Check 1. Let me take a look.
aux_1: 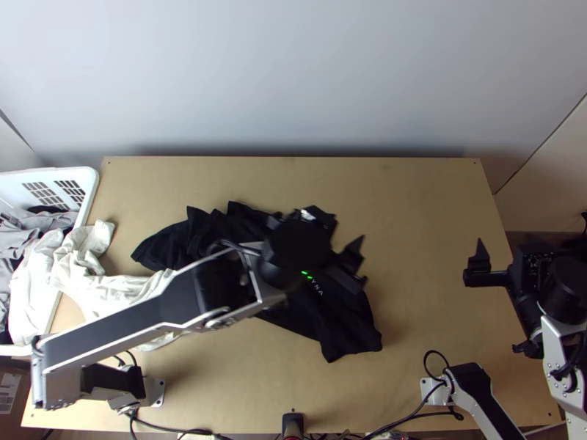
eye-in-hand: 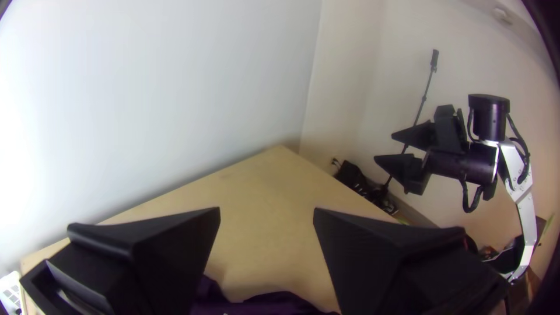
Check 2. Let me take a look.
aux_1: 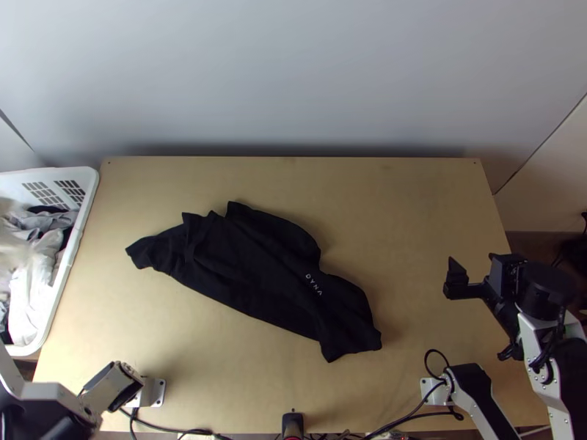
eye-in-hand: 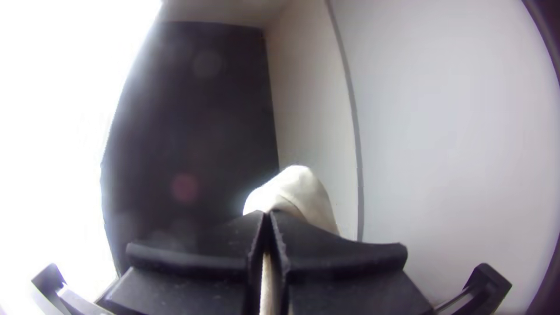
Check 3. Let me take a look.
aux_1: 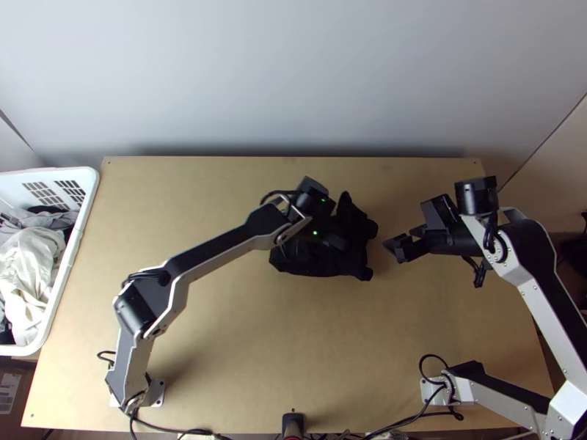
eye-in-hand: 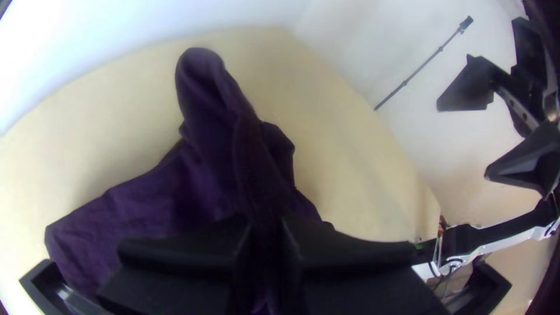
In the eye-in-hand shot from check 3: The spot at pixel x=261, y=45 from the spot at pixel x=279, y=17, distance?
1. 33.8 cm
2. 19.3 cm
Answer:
1. 33.8 cm
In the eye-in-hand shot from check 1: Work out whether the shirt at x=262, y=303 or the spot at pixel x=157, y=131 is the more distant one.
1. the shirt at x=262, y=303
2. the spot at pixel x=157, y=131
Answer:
2. the spot at pixel x=157, y=131
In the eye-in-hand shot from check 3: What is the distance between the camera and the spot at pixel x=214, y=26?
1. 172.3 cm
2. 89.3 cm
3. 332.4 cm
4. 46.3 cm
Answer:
4. 46.3 cm
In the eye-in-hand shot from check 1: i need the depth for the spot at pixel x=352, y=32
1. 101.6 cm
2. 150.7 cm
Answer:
1. 101.6 cm
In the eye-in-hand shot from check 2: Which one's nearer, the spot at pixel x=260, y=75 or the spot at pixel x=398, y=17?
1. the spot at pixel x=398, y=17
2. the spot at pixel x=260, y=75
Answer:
1. the spot at pixel x=398, y=17
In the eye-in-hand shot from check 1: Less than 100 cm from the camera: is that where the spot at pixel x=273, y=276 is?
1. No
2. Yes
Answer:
2. Yes
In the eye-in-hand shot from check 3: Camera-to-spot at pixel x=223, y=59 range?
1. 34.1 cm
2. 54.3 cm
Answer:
1. 34.1 cm
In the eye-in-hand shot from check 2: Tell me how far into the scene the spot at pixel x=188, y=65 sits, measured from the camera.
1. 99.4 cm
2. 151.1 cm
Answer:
1. 99.4 cm
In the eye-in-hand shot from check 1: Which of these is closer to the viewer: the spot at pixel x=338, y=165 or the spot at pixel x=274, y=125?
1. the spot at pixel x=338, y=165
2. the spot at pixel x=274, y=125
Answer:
2. the spot at pixel x=274, y=125
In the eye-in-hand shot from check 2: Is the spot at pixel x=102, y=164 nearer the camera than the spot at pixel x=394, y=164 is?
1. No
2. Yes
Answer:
1. No
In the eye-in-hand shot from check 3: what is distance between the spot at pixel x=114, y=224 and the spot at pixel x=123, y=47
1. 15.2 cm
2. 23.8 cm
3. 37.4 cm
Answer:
3. 37.4 cm
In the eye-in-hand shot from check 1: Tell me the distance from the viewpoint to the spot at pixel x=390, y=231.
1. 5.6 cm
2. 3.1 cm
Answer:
1. 5.6 cm
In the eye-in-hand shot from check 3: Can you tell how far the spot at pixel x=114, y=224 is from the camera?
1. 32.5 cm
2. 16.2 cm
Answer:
2. 16.2 cm
